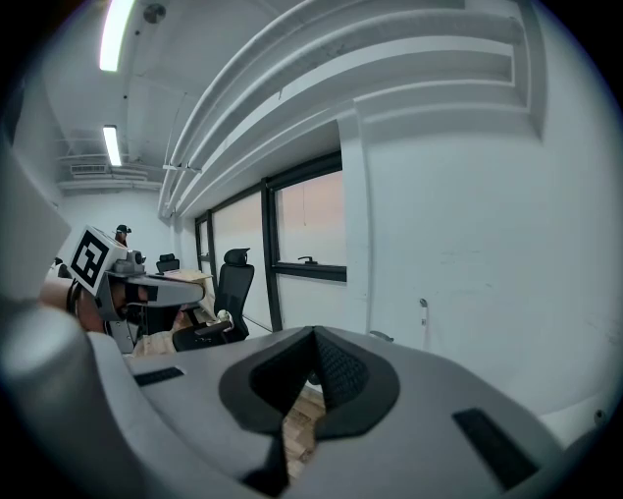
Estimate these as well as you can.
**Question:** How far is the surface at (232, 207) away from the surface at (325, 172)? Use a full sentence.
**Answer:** The direct distance between the surface at (232, 207) and the surface at (325, 172) works out to 1539 millimeters.

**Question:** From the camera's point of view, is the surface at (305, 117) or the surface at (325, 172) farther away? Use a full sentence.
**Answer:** For the surface at (325, 172) versus the surface at (305, 117), the deeper object is the surface at (325, 172).

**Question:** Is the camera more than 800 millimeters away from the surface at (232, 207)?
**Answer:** Yes

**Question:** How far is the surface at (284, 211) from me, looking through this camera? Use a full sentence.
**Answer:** The surface at (284, 211) appears at a camera distance of 1378 millimeters.

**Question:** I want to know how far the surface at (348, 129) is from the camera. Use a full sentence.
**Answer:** In this image, the depth of the surface at (348, 129) is roughly 620 millimeters.

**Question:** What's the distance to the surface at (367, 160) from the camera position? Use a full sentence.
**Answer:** The image puts the surface at (367, 160) at a depth of 620 millimeters.

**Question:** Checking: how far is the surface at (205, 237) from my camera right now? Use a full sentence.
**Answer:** The distance between the lens and the surface at (205, 237) is 2655 millimeters.

